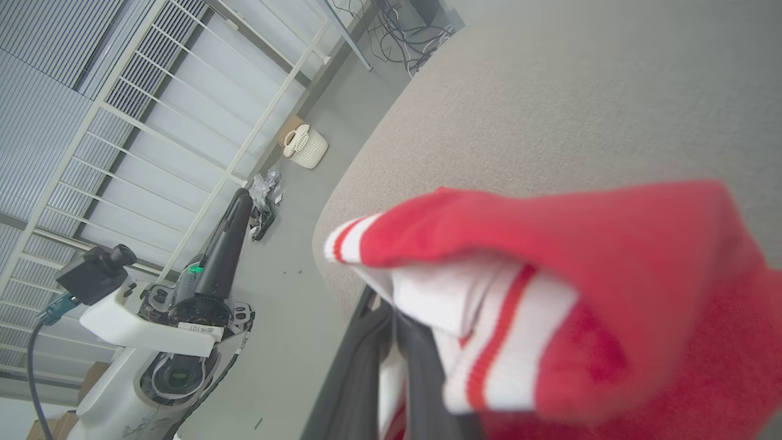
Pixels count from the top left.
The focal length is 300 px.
<question>Do you know how wide the white basket is?
[a] 0.11 m
[b] 0.06 m
[c] 0.19 m</question>
<answer>c</answer>
<question>What's the distance to the white basket from the camera position?
[a] 1.45 m
[b] 3.00 m</question>
<answer>a</answer>
